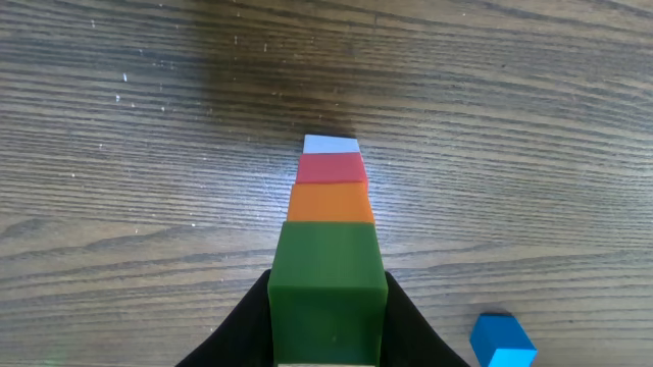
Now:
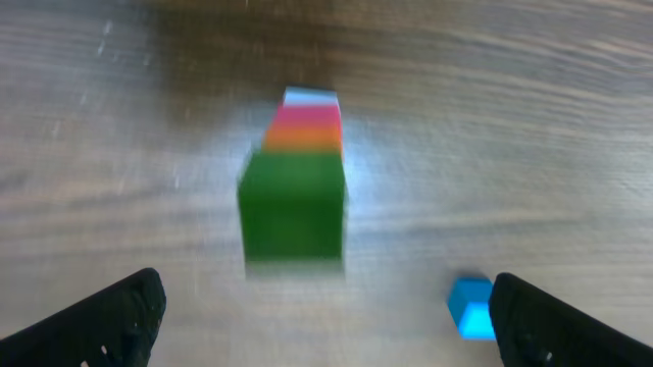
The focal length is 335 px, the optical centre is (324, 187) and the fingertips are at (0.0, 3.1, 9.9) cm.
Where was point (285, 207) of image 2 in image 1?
[319, 299]
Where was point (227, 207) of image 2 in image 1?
[243, 248]
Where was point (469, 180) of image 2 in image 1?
[493, 217]
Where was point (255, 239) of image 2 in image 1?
[285, 333]
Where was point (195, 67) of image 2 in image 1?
[213, 112]
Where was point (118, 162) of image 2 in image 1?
[134, 205]
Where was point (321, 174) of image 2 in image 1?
[356, 257]
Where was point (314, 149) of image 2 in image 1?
[345, 223]
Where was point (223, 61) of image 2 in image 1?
[242, 105]
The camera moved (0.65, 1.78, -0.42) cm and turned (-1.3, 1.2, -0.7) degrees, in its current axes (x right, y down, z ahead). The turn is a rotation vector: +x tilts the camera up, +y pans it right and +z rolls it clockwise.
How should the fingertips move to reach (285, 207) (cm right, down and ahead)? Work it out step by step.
Match in image 1: (319, 299)
Lens distortion: small
Corrected for the turn = (319, 299) rotated by (1.3, -1.2, 0.7) degrees = (311, 291)
Parallax in y = 291 - 207 = 84 px
Pixels from centre = 291 - 187 = 104 px
Depth = (focal length * move down - pixels from centre * move ahead) / parallax = (335 * 1.78 - 104 * (-0.42)) / 84 = (596.3 - (-43.68)) / 84 = 639.98 / 84 = 7.6 cm
Right of the camera = (x - centre x) * depth / focal length = (285 - 324) * 7.6 / 335 = -0.9 cm
Down from the camera = (y - centre y) * depth / focal length = (207 - 187) * 7.6 / 335 = 0.5 cm
Offset = (right, down, depth) - fingertips = (-0.9, 0.5, 7.6) - (0.0, 3.1, 9.9) = (-0.9, -2.6, -2.3) cm
If I closed now, would that point be between the fingertips? no
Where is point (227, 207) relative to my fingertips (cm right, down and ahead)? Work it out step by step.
Match in image 1: (243, 248)
Lens distortion: small
Corrected for the turn = (243, 248) rotated by (1.3, -1.2, 0.7) degrees = (235, 239)
Parallax in y = 239 - 207 = 32 px
Pixels from centre = 239 - 187 = 52 px
Depth = (focal length * move down - pixels from centre * move ahead) / parallax = (335 * 1.78 - 52 * (-0.42)) / 32 = (596.3 - (-21.84)) / 32 = 618.14 / 32 = 19.3 cm
Right of the camera = (x - centre x) * depth / focal length = (227 - 324) * 19.3 / 335 = -5.6 cm
Down from the camera = (y - centre y) * depth / focal length = (207 - 187) * 19.3 / 335 = 1.2 cm
Offset = (right, down, depth) - fingertips = (-5.6, 1.2, 19.3) - (0.0, 3.1, 9.9) = (-5.6, -1.9, 9.4) cm
If I closed now, would that point be between the fingertips? no
